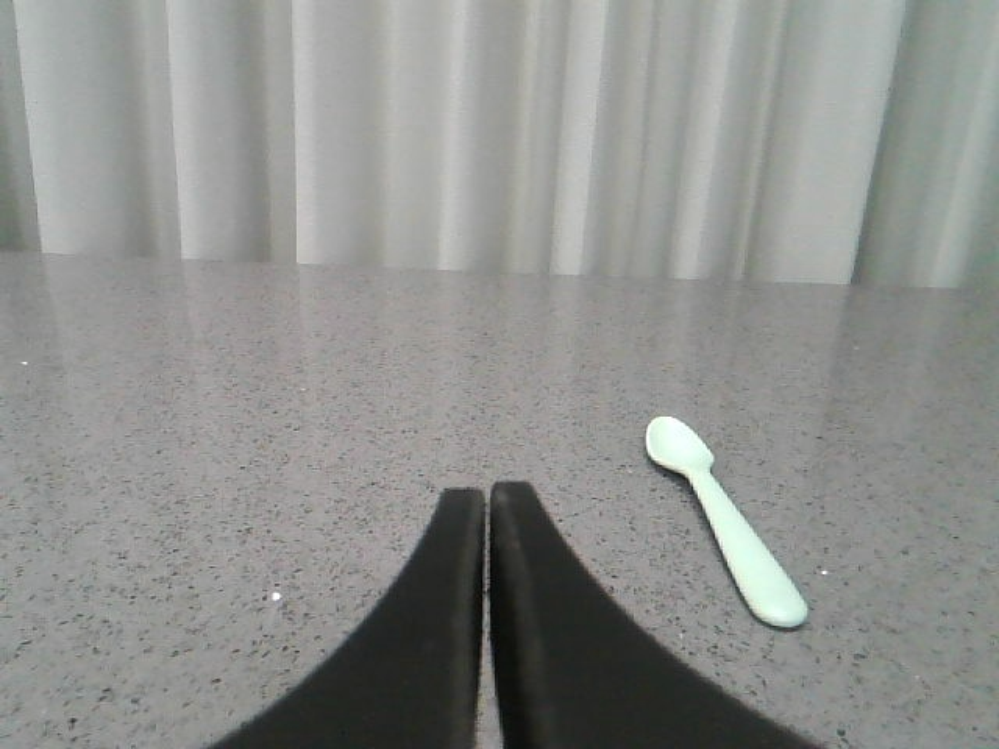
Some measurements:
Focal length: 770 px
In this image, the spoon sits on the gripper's right.
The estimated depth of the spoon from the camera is 40.7 cm.
